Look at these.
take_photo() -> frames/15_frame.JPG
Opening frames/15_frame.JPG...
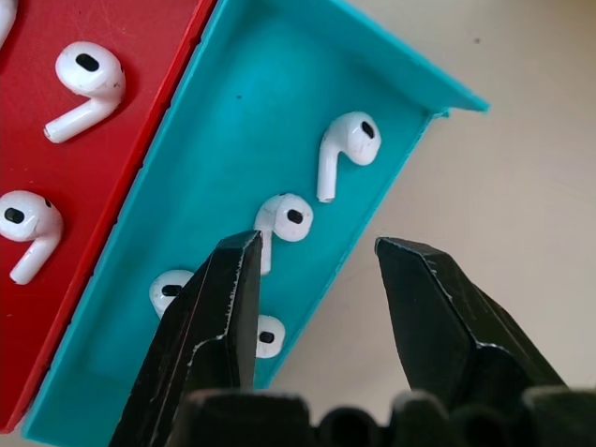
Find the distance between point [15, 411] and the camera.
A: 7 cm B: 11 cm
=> B
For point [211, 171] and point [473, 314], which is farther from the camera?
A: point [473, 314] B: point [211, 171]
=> B
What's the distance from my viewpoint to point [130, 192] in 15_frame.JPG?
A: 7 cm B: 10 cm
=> B
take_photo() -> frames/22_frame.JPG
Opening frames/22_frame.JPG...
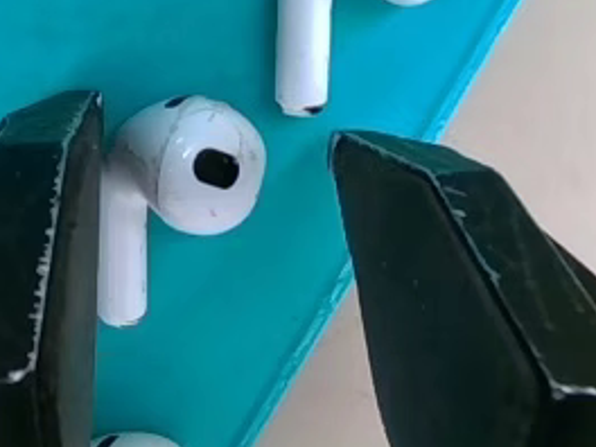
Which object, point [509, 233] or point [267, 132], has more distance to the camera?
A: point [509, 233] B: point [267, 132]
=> B
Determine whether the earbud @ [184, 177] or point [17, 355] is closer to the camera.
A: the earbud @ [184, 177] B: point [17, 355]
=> B
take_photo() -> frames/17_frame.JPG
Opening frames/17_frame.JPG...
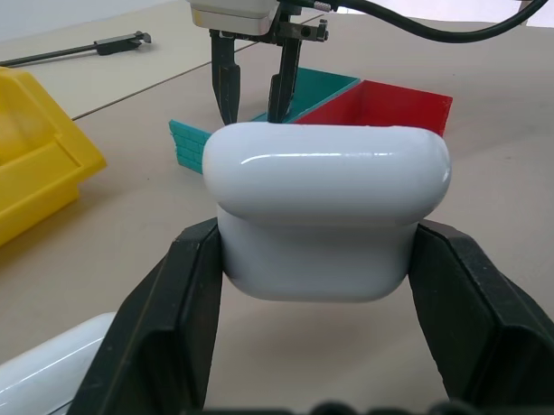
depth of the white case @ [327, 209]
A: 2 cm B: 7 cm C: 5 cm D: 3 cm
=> B
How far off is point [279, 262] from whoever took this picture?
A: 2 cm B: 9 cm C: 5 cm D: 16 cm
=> B
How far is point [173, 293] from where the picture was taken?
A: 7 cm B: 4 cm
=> A
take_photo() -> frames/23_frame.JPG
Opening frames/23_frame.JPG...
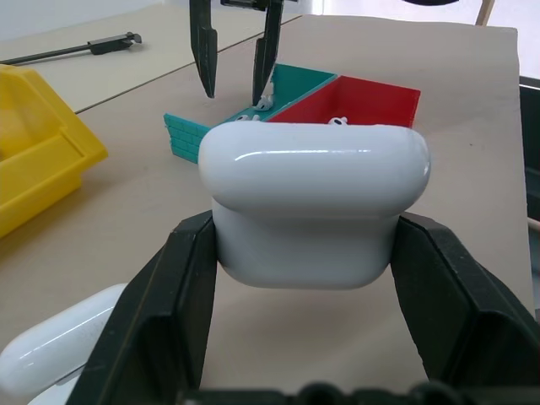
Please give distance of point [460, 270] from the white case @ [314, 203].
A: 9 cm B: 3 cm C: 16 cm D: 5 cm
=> B
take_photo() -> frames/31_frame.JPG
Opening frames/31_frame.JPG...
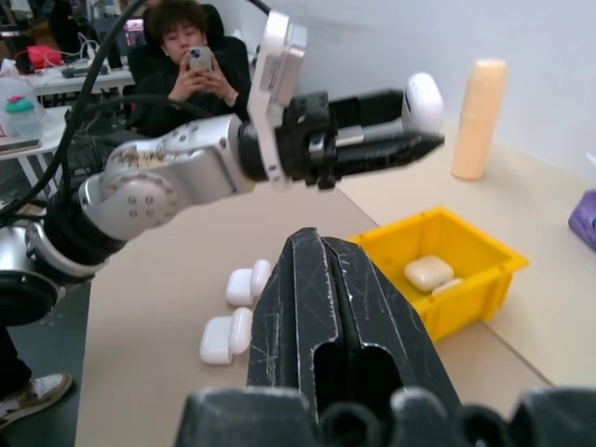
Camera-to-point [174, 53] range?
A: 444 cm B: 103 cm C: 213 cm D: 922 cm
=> B
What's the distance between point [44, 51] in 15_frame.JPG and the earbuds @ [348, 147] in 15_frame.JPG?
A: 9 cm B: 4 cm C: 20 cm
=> A
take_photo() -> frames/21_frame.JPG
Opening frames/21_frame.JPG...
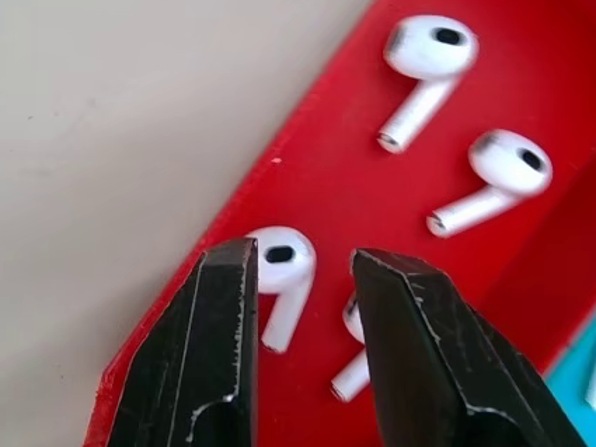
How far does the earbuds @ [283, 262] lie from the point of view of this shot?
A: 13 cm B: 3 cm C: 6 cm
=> A
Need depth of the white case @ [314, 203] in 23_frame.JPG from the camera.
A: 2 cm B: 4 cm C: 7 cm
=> C
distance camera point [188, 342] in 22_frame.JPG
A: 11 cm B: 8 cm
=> A
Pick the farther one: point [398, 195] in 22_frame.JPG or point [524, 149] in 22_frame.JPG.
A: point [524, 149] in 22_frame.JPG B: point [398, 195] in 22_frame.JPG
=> A
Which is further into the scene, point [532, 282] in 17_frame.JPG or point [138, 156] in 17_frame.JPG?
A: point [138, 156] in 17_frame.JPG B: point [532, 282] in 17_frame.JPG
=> A
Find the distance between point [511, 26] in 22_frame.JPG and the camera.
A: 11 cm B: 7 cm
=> A
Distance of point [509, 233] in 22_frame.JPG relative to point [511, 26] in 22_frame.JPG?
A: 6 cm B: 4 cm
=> B
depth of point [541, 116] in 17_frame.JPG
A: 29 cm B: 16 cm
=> A
